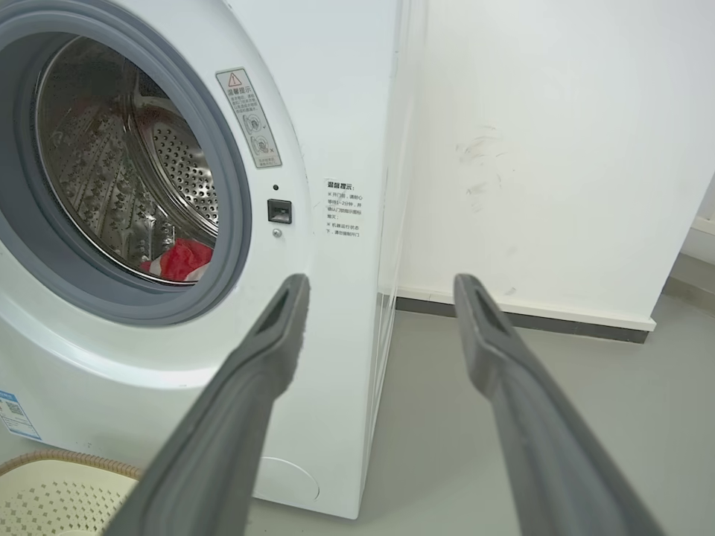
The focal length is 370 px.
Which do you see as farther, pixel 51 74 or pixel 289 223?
pixel 51 74

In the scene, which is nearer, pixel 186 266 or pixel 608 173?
pixel 186 266

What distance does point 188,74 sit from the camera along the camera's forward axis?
30.8 cm

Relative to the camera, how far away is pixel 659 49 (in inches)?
26.14

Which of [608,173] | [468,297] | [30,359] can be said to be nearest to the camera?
[468,297]

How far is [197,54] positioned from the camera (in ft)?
0.979

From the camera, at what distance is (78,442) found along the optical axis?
1.929 feet

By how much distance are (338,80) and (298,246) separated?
0.505 ft

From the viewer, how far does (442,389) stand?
79.8 cm

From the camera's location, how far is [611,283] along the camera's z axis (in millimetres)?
886

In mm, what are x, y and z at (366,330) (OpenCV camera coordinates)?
(9, 62, 367)

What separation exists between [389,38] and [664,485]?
0.818 metres

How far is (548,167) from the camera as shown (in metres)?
0.807

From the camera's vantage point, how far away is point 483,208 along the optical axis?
0.883 metres

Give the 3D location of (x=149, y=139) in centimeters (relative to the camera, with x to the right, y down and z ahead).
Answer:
(-43.3, -26.8, 77.3)

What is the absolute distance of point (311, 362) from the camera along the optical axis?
40.1 cm

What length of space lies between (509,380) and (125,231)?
727 mm

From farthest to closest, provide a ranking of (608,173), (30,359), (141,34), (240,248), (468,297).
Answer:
(608,173)
(30,359)
(240,248)
(141,34)
(468,297)

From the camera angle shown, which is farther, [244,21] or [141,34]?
[141,34]

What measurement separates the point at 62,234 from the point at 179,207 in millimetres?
313

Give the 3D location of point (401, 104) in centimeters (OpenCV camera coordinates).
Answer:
(3.9, -14.7, 32.4)

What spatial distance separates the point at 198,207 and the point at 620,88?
92.0cm

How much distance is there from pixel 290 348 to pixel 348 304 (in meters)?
0.266
